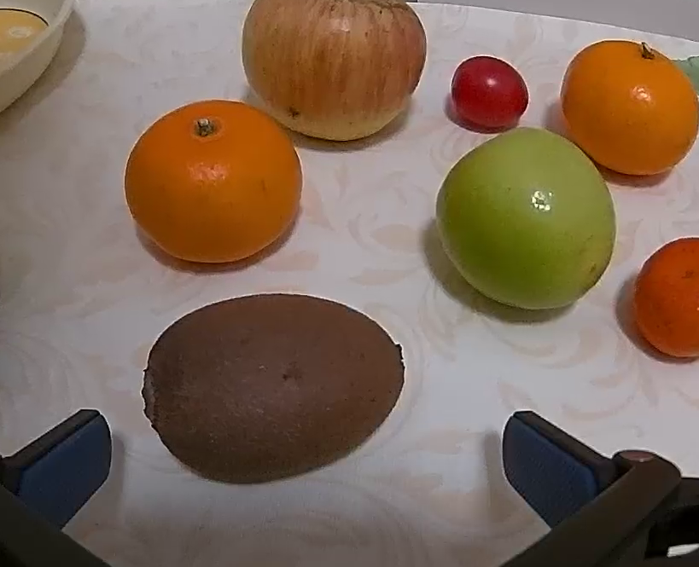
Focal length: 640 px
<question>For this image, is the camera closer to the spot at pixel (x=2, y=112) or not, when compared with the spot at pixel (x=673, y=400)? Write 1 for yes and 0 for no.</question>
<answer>0</answer>
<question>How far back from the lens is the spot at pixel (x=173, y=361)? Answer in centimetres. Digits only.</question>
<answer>15.1</answer>
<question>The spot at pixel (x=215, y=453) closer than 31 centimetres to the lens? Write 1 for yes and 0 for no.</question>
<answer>1</answer>
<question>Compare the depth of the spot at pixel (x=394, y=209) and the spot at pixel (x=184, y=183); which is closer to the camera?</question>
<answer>spot at pixel (x=184, y=183)</answer>
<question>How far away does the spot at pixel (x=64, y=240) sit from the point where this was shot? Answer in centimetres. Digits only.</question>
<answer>21.9</answer>
